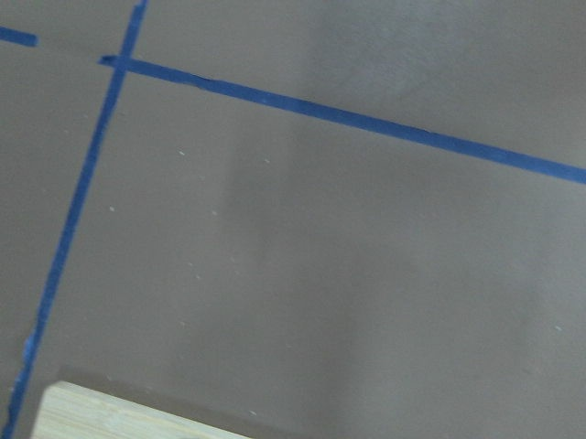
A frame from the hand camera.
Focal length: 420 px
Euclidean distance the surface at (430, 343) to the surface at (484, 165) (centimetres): 12.9
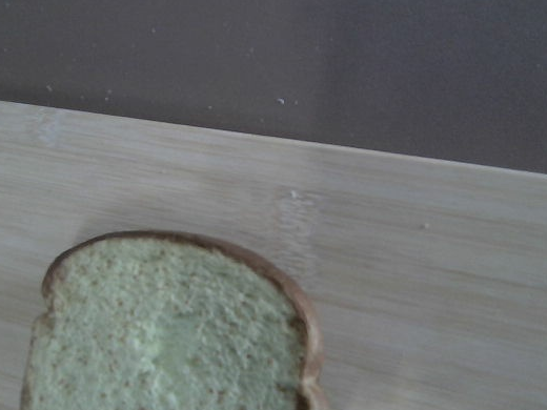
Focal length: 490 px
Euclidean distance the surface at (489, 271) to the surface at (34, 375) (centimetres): 16.4
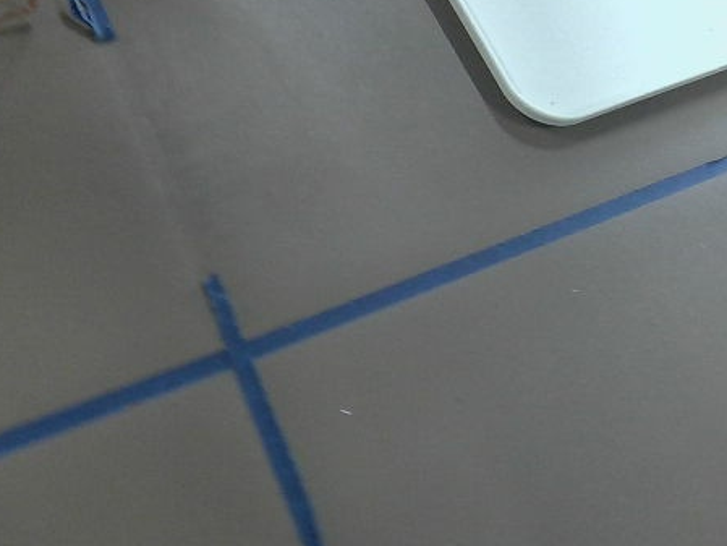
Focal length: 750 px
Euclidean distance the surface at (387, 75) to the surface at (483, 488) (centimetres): 22.1
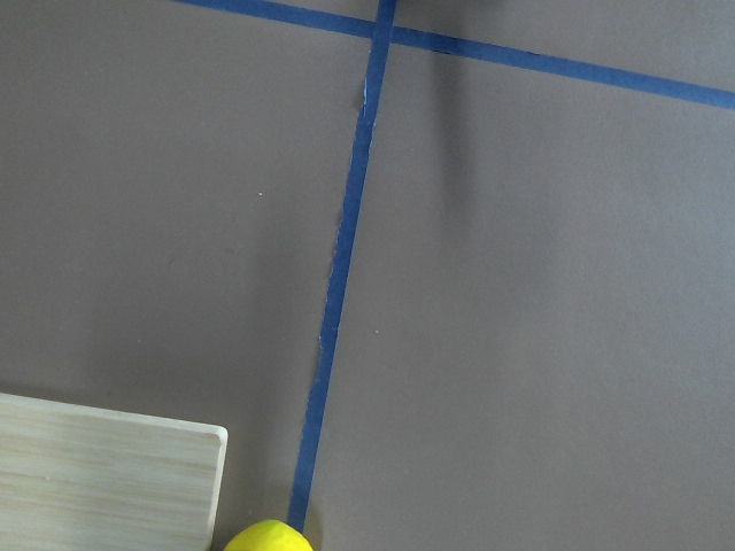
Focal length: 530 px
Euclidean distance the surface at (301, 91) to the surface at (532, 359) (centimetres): 20.2
